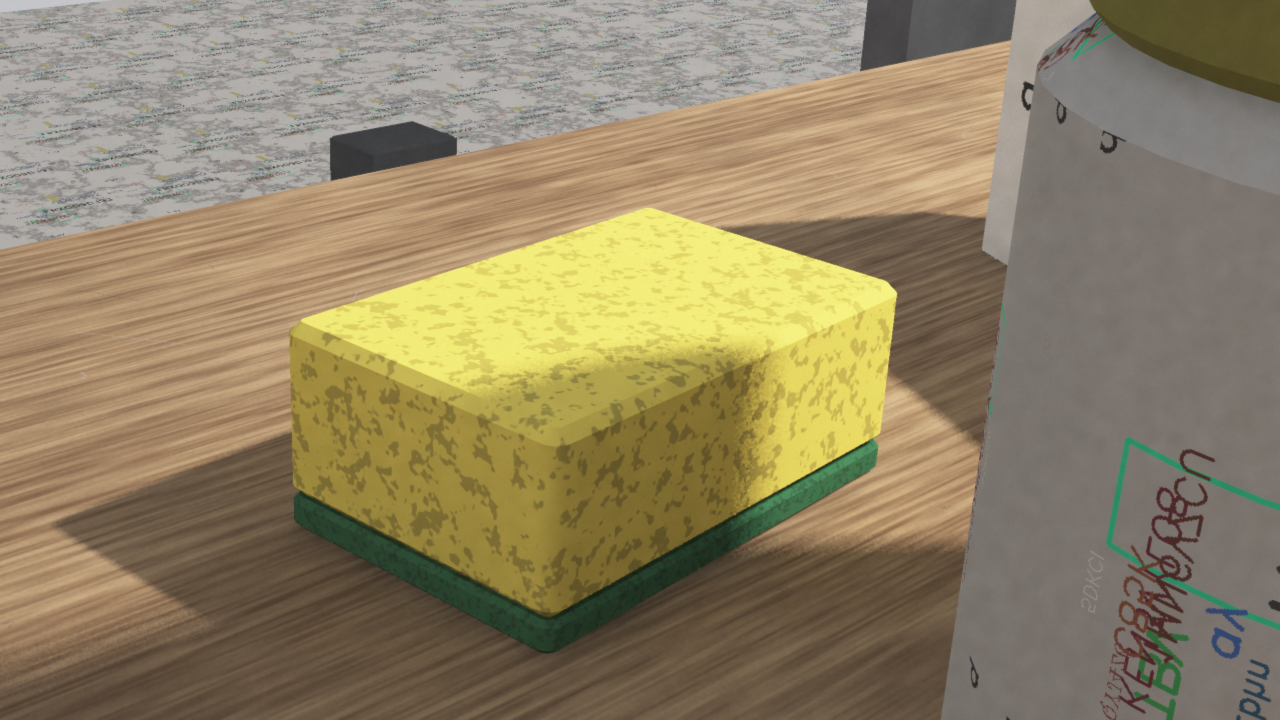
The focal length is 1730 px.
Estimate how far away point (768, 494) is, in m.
0.305
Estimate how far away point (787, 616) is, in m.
0.284
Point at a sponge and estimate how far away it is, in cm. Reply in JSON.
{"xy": [585, 416], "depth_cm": 26.0}
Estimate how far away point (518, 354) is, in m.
0.280
